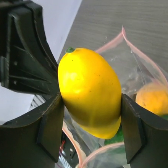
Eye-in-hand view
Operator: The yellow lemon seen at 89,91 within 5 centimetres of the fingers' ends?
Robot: Yes
